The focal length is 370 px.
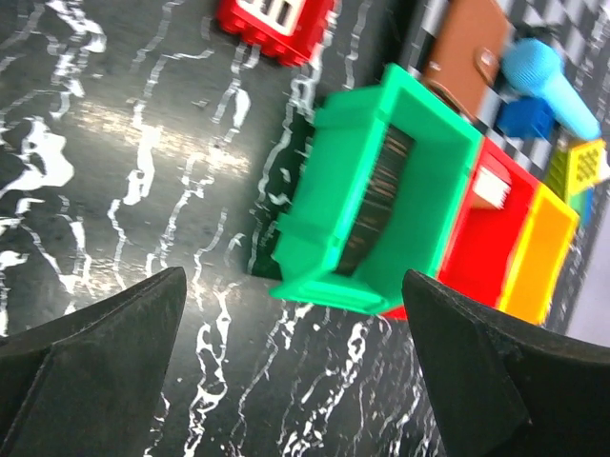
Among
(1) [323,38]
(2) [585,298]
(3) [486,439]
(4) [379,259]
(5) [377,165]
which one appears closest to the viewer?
(3) [486,439]

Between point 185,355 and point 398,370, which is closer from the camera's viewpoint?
point 185,355

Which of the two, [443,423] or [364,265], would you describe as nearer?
[443,423]

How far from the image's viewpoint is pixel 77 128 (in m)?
0.221

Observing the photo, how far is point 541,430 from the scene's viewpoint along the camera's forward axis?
0.222 ft

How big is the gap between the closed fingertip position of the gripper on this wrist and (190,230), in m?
0.145

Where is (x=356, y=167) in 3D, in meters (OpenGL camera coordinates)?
(0.039, 0.042, -0.246)

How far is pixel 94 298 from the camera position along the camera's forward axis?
9.65 inches

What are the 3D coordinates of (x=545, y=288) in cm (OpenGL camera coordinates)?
(30.3, -6.9, -45.2)

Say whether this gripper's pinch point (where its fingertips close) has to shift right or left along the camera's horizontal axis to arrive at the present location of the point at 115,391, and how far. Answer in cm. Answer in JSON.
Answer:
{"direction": "left", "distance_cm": 4.4}

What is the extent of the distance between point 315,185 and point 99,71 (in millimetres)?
160

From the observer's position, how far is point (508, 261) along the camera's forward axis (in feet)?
1.245

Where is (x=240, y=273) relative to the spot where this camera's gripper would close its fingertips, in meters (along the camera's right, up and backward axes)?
(-0.044, -0.016, -0.152)

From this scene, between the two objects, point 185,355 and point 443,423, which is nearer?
point 443,423

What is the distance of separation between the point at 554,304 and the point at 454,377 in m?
0.695

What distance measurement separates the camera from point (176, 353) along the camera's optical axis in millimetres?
285

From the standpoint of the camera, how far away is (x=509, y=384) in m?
0.076

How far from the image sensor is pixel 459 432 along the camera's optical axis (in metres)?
0.098

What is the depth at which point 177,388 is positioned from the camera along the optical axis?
0.956 ft

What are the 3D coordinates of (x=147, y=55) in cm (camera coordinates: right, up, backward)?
(-9.5, 11.1, -23.3)

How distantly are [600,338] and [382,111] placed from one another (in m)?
0.731

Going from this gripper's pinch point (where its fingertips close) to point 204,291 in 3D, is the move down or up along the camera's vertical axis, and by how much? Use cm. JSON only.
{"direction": "down", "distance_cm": 2.8}

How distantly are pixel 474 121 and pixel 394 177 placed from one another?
126 mm

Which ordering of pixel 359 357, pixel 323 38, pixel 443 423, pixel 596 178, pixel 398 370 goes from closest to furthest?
pixel 443 423 → pixel 323 38 → pixel 359 357 → pixel 398 370 → pixel 596 178

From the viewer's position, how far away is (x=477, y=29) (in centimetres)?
34.0

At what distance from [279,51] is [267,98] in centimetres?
3.7

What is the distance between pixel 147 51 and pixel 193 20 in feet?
0.125
